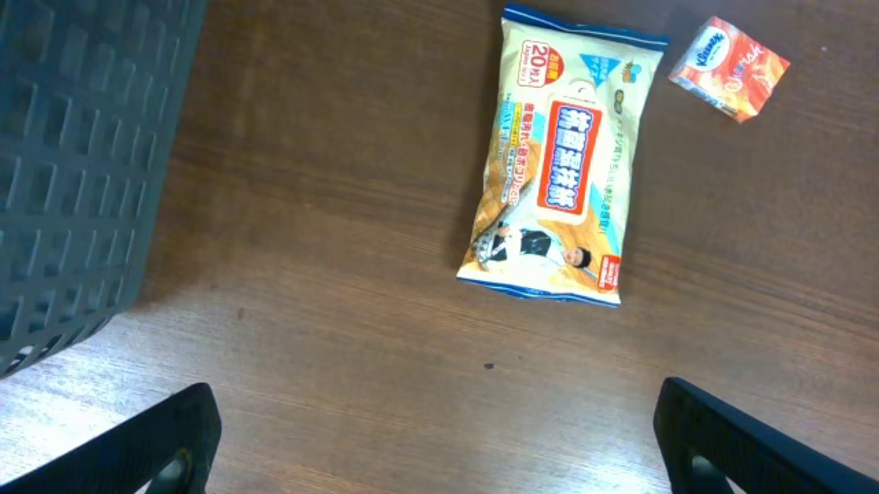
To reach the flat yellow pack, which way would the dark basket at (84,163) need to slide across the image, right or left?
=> right
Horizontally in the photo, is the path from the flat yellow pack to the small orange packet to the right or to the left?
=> right
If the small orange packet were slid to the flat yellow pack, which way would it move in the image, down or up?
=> down
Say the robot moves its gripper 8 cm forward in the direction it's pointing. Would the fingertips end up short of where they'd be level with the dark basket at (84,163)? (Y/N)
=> Y
